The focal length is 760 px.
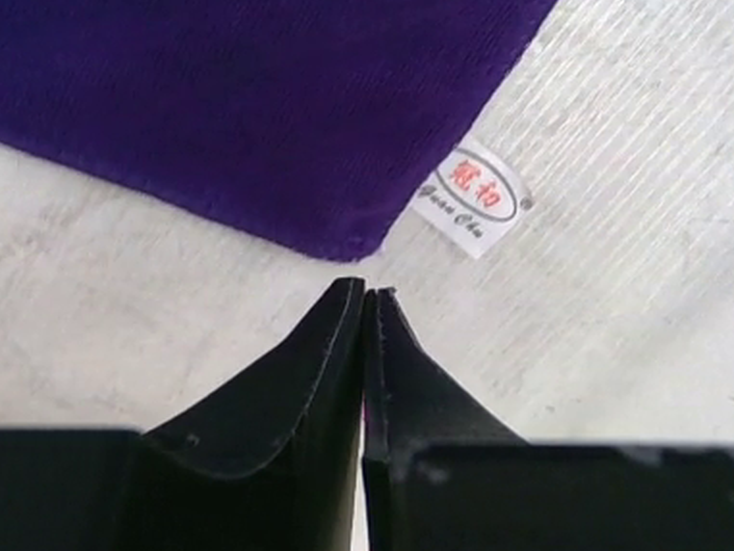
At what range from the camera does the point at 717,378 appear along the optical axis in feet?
0.79

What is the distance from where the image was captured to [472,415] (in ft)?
0.28

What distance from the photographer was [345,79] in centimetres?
16.2

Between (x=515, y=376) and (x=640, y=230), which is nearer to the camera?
(x=640, y=230)

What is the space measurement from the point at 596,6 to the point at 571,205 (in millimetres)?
51

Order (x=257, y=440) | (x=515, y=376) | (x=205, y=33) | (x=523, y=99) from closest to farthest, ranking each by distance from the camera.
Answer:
(x=257, y=440) → (x=205, y=33) → (x=523, y=99) → (x=515, y=376)

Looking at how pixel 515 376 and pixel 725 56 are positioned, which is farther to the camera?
pixel 515 376

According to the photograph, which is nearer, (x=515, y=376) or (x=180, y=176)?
(x=180, y=176)

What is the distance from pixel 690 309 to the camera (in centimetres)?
22.3

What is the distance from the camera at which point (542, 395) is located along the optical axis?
23.2 centimetres

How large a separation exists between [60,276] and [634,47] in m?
0.15

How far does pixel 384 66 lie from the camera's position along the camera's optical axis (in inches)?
6.40

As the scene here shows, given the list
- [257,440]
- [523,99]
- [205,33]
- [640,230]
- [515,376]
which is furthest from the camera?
[515,376]

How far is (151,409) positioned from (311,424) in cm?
13.8

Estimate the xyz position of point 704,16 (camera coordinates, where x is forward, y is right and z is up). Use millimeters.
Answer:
(172, 80, 61)

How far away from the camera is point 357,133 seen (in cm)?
17.1

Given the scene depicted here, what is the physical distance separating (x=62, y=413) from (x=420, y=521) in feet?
0.63

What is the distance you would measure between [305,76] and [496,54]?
0.04 meters

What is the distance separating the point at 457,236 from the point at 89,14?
10.0cm

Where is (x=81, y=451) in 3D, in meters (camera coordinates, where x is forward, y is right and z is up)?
(0.035, -0.013, -0.008)

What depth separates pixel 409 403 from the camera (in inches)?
3.46

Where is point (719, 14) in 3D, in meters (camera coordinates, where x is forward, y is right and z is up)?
(0.172, 0.084, 0.062)

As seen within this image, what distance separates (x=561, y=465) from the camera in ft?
0.11
